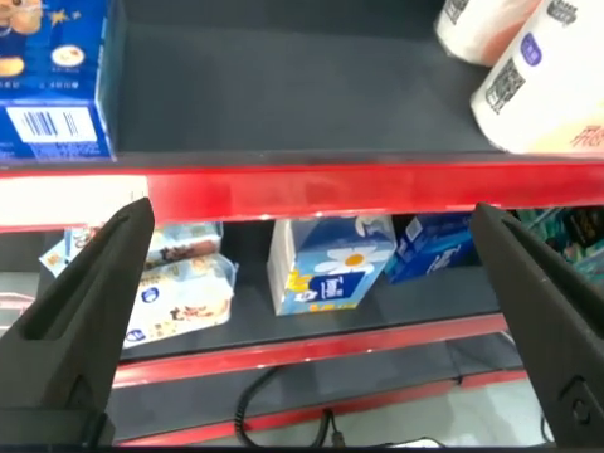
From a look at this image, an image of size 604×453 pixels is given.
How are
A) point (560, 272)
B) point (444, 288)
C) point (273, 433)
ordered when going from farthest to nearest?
point (273, 433) → point (444, 288) → point (560, 272)

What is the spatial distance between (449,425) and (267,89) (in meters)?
1.10

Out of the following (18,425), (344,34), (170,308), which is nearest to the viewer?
(18,425)

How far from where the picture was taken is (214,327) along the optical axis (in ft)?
2.05

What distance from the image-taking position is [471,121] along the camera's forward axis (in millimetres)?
337

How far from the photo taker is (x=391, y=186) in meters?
0.30

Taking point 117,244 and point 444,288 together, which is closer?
point 117,244

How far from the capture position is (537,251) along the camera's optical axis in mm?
106

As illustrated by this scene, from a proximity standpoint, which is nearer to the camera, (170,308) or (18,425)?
(18,425)

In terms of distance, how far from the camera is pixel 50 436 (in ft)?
0.19

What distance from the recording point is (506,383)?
3.920 feet

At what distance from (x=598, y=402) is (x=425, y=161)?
0.24 m

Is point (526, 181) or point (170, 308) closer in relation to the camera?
point (526, 181)

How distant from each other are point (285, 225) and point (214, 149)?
27.2 centimetres

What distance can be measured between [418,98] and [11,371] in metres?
0.33

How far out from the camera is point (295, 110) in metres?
0.30

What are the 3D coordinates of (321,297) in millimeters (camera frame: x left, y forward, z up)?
(-28, 623, -107)

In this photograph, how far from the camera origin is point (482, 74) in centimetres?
37.4

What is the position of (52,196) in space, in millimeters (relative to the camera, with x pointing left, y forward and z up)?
(152, 242, 18)

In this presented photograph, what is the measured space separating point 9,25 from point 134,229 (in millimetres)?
197

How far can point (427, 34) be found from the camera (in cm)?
39.3

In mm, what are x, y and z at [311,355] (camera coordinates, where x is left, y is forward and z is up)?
(-14, 663, -208)

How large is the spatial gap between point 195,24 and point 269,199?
0.17m
